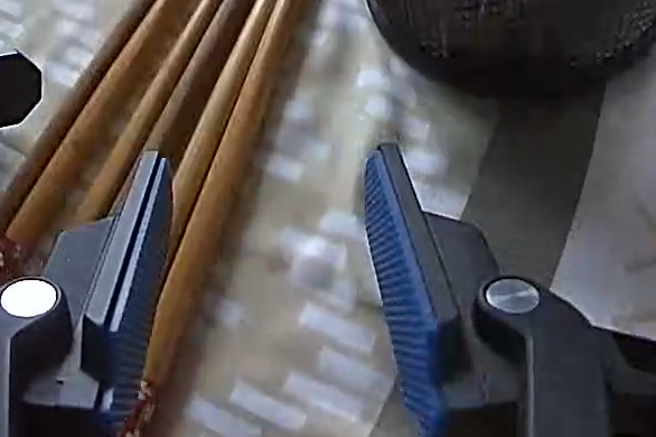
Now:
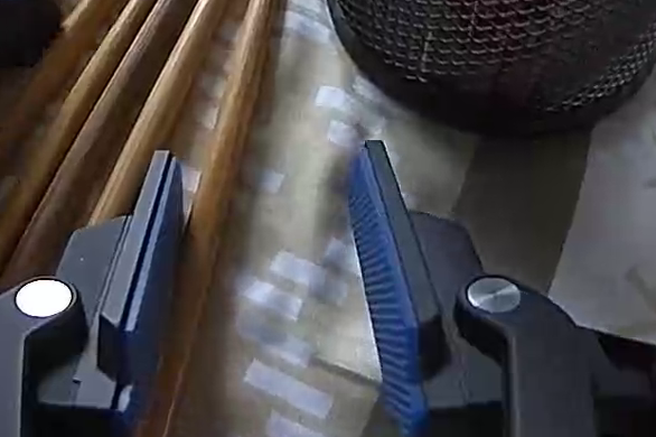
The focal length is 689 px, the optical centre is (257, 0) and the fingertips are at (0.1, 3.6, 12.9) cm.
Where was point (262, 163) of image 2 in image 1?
[313, 137]
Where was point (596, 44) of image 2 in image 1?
[596, 6]
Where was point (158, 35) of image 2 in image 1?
[220, 37]
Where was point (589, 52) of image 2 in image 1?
[591, 14]
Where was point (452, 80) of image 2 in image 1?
[472, 52]
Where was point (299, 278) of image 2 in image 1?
[345, 232]
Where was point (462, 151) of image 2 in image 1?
[487, 116]
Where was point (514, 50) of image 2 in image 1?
[522, 22]
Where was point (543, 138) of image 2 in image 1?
[559, 97]
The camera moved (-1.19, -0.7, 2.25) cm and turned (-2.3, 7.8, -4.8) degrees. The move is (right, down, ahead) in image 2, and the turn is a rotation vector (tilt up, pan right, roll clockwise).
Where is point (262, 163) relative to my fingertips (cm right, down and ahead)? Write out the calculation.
Match in image 1: (313, 137)
Lens distortion: small
Corrected for the turn = (313, 137) rotated by (2.3, -7.8, 4.8) degrees = (209, 109)
Disparity in y = 109 - 163 = -54 px
Pixels from centre = 109 - 0 = 109 px
Depth = (focal length * move down - pixels from centre * move ahead) / disparity = (689 * (-0.7) - 109 * 2.25) / (-54) = (-482.3 - 245.25) / (-54) = -727.55 / (-54) = 13.5 cm
Right of the camera = (x - centre x) * depth / focal length = (262 - 257) * 13.5 / 689 = 0.1 cm
Down from the camera = (y - centre y) * depth / focal length = (163 - 0) * 13.5 / 689 = 3.2 cm
Offset = (right, down, depth) - fingertips = (0.1, 3.2, 13.5) - (0.1, 3.6, 12.9) = (0.0, -0.4, 0.6) cm
Between the fingers? maybe
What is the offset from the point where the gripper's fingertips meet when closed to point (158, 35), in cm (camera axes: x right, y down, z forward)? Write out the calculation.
Match in image 1: (220, 37)
Lens distortion: small
Corrected for the turn = (220, 37) rotated by (2.3, -7.8, 4.8) degrees = (123, 2)
Disparity in x = 123 - 158 = -35 px
Pixels from centre = 123 - 257 = -134 px
Depth = (focal length * move right - pixels from centre * move ahead) / disparity = (689 * (-1.19) - (-134) * 2.25) / (-35) = (-819.91 - (-301.5)) / (-35) = -518.41 / (-35) = 14.8 cm
Right of the camera = (x - centre x) * depth / focal length = (158 - 257) * 14.8 / 689 = -2.1 cm
Down from the camera = (y - centre y) * depth / focal length = (35 - 0) * 14.8 / 689 = 0.8 cm
Offset = (right, down, depth) - fingertips = (-2.1, 0.8, 14.8) - (0.1, 3.6, 12.9) = (-2.2, -2.8, 1.9) cm
Between the fingers? no
